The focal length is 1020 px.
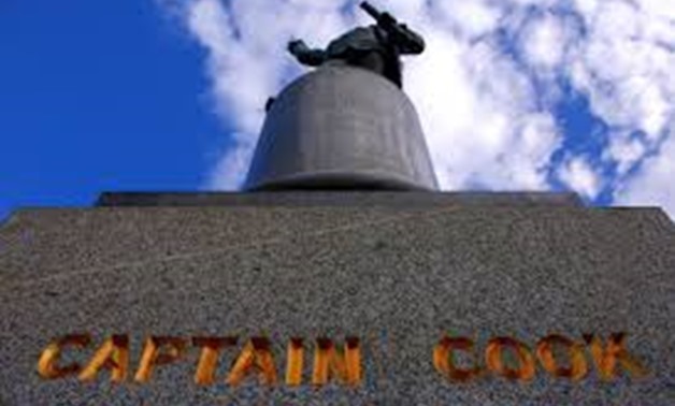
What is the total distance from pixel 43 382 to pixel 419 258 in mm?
1785

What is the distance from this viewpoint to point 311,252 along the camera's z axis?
4.82 metres

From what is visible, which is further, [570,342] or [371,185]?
[371,185]

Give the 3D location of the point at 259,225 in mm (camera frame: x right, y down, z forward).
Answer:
(-387, 109, 5074)

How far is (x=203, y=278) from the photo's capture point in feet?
15.1

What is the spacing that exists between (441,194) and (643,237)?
4.01 ft

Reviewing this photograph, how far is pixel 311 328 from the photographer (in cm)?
428

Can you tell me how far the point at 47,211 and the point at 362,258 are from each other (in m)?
1.70

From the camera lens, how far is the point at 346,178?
6.47 metres

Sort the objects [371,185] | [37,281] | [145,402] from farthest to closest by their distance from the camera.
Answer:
[371,185] → [37,281] → [145,402]

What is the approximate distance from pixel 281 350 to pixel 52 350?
0.92 meters

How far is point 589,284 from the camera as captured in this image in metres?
4.59

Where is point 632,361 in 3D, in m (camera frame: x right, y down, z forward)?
(1.17, 0.63, 4.07)

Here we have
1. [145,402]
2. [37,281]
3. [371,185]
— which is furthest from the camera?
[371,185]

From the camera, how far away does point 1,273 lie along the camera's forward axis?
15.4 feet

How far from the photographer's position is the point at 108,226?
201 inches

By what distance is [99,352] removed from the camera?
4125mm

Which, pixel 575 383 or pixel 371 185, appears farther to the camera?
pixel 371 185

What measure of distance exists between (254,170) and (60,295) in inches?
111

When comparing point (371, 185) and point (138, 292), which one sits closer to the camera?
point (138, 292)

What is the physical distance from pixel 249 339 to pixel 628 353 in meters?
1.53

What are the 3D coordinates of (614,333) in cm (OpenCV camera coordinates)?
(115, 54, 425)

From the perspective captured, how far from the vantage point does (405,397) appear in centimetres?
387
